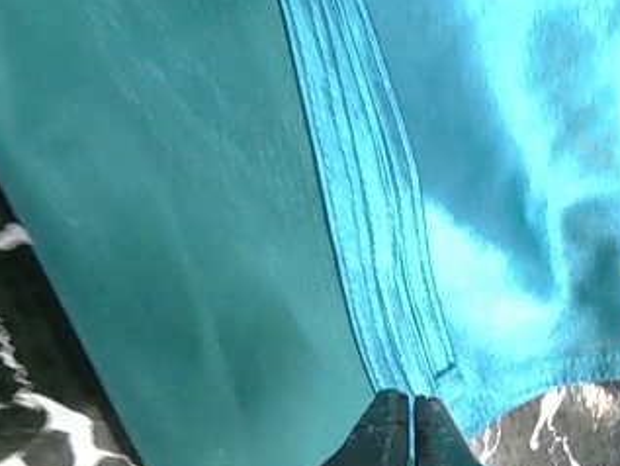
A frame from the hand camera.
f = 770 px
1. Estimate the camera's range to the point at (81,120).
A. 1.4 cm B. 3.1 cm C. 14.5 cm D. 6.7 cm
C
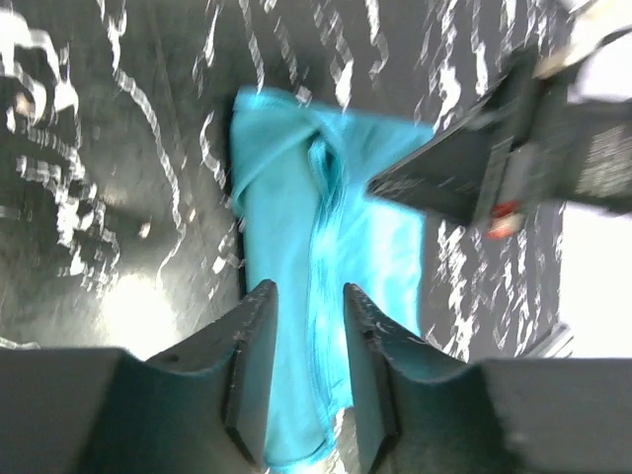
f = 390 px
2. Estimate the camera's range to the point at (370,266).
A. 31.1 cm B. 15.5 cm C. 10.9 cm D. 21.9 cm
A
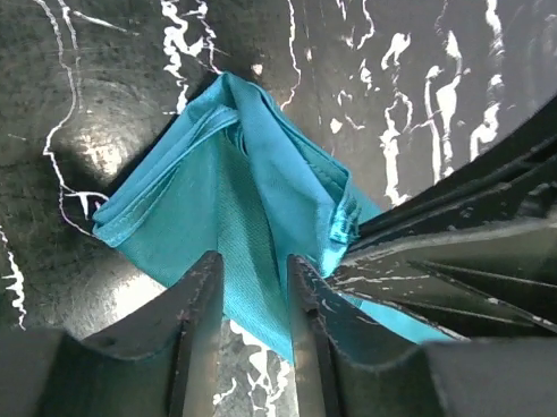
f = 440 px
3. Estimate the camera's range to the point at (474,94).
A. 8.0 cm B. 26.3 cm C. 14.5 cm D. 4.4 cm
B
